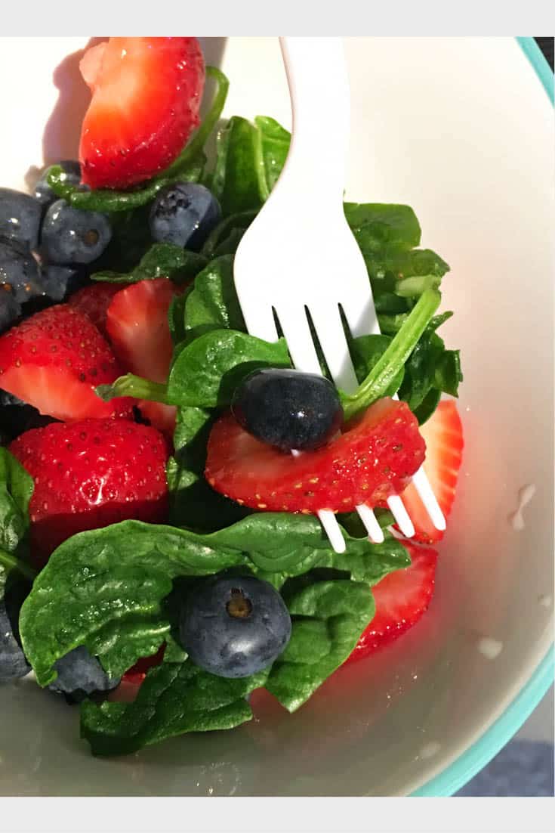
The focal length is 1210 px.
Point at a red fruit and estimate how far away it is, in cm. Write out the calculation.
Pixel: (319, 470)
Edge pixels: (206, 478), (423, 451)
Size in the image = sqrt((423 - 206)**2 + (478 - 451)**2) = 219 px
Actual size ~ 3.1 cm
Depth = focal length * actual size / size in the image = 1210 * 3.1 / 219 = 17.1 cm
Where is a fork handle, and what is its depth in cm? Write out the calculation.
Pixel: (318, 116)
Edge pixels: (315, 38), (323, 199)
Size in the image = sqrt((323 - 315)**2 + (199 - 38)**2) = 161 px
Actual size ~ 2.5 cm
Depth = focal length * actual size / size in the image = 1210 * 2.5 / 161 = 18.8 cm
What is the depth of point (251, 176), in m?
0.208
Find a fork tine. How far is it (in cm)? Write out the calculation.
Pixel: (309, 366)
Edge pixels: (292, 305), (337, 550)
Size in the image = sqrt((337 - 292)**2 + (550 - 305)**2) = 249 px
Actual size ~ 3.7 cm
Depth = focal length * actual size / size in the image = 1210 * 3.7 / 249 = 18.0 cm
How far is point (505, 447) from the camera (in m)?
0.192
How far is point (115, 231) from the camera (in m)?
0.214
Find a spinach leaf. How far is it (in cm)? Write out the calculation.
Pixel: (143, 573)
Edge pixels: (20, 620), (393, 540)
Size in the image = sqrt((393 - 20)**2 + (620 - 540)**2) = 381 px
Actual size ~ 5.6 cm
Depth = focal length * actual size / size in the image = 1210 * 5.6 / 381 = 17.8 cm
